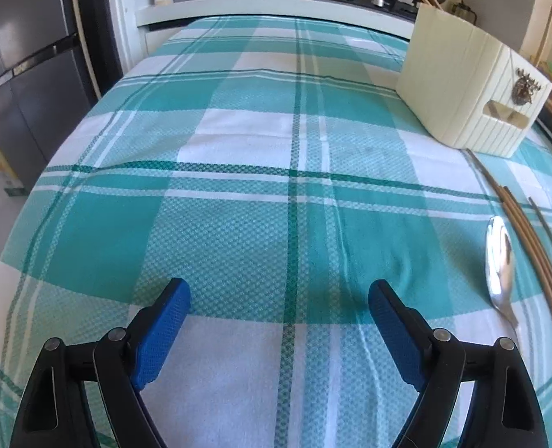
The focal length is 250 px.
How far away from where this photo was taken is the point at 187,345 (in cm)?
10.3

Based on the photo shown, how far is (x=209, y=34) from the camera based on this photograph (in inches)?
14.41

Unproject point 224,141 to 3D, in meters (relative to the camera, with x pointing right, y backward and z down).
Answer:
(-0.039, -0.181, -0.061)

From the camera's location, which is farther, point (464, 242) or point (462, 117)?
point (462, 117)

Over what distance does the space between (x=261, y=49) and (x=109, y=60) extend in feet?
1.575

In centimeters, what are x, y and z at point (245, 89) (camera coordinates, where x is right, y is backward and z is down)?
(-3.1, -23.0, -13.5)

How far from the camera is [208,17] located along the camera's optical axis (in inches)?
17.67

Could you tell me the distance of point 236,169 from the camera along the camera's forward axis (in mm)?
166

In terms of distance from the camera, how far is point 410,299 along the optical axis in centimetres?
12.1

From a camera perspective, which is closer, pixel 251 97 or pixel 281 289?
pixel 281 289

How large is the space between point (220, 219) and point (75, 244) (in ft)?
0.326

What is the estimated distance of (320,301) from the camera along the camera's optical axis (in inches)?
4.72

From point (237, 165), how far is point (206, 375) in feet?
0.424

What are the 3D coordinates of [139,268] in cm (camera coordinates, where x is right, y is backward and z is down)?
(-7.4, -12.2, 2.5)

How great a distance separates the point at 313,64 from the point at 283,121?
0.157m

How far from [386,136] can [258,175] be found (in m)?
0.125

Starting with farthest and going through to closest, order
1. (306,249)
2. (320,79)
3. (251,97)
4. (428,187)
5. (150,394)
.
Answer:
1. (320,79)
2. (251,97)
3. (428,187)
4. (306,249)
5. (150,394)

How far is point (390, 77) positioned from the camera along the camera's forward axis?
0.291 m

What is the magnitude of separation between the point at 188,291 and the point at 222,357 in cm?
3.5

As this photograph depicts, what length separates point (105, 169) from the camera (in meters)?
0.161

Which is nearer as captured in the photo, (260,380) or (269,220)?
(260,380)

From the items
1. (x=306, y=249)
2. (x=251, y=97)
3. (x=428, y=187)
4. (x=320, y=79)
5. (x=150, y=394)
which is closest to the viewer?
(x=150, y=394)

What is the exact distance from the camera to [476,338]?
0.346ft
